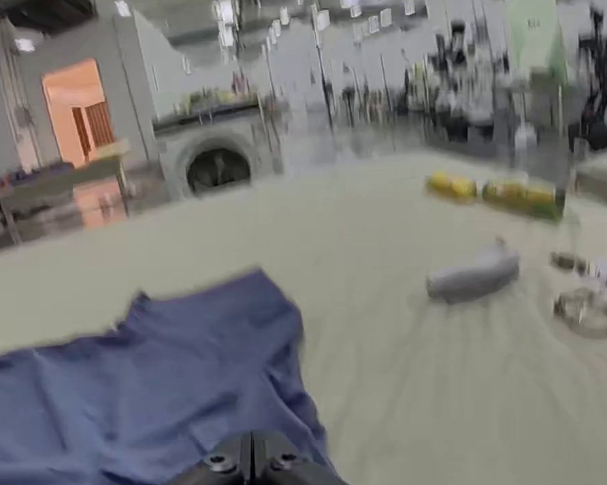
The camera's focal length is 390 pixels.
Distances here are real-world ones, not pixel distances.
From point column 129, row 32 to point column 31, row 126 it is 2.5 m.
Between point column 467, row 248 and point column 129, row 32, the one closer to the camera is point column 467, row 248.
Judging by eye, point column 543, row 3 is 3.8 m from the camera.
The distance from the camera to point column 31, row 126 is 5.7 m.
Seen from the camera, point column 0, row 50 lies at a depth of 4.7 m.
